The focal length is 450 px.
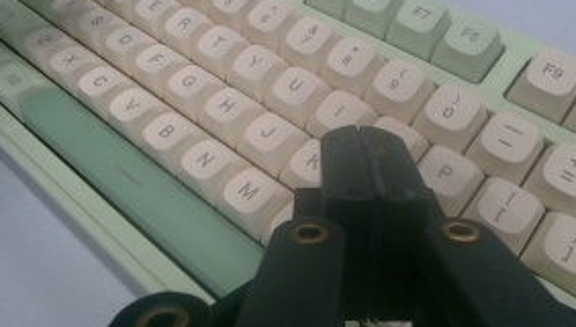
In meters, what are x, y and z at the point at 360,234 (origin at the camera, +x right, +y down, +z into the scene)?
(0.013, 0.012, 0.076)

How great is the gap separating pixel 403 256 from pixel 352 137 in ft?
0.095

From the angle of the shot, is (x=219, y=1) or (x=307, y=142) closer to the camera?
(x=307, y=142)

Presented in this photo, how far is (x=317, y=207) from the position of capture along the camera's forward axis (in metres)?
0.085

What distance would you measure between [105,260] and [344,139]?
107mm

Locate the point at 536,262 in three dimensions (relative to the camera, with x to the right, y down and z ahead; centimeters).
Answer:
(6.4, 2.6, 10.9)

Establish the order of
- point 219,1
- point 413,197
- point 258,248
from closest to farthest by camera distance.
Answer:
point 413,197 < point 258,248 < point 219,1

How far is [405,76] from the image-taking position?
13.9cm

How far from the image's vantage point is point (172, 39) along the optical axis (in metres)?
0.174

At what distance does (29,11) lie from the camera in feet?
0.645

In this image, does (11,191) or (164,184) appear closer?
(164,184)

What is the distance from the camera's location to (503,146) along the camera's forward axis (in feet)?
0.399

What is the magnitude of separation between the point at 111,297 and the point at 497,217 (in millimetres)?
124

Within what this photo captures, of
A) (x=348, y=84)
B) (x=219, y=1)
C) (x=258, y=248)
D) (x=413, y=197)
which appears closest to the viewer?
(x=413, y=197)

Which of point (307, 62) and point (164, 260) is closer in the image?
point (164, 260)

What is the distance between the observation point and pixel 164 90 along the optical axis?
0.533 feet

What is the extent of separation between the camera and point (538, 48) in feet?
0.470

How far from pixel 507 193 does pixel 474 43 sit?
0.051 meters

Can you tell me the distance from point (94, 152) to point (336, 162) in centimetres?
9.7

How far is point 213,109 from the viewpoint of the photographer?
0.491ft

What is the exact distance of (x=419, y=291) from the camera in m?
0.075

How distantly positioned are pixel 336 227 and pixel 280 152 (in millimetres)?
67

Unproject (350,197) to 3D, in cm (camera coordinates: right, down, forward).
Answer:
(1.1, 0.6, 7.6)
